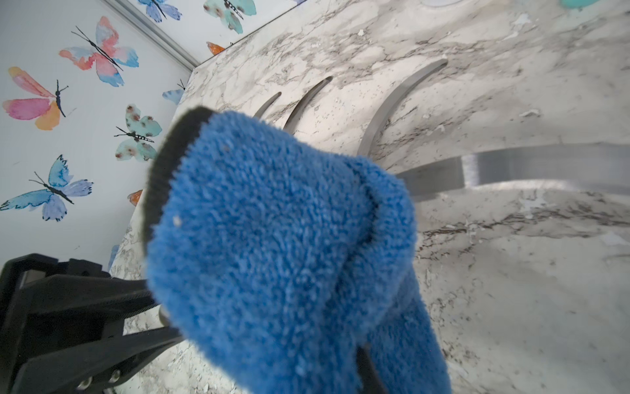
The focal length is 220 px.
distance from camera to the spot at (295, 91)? 0.352 metres
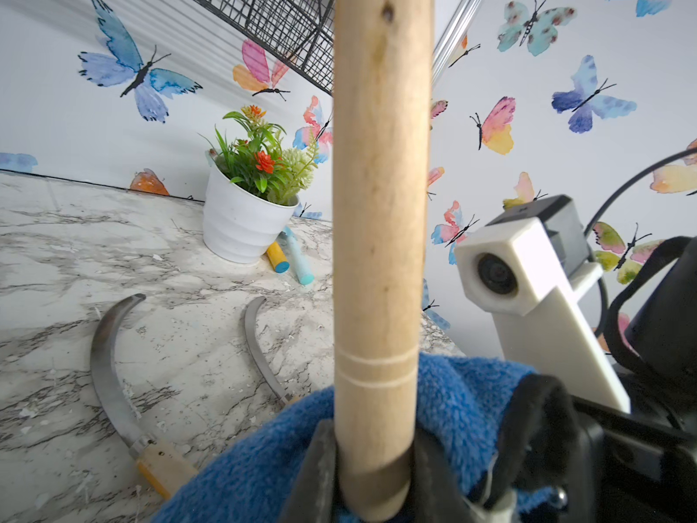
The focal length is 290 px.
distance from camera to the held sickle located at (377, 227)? 0.054 metres
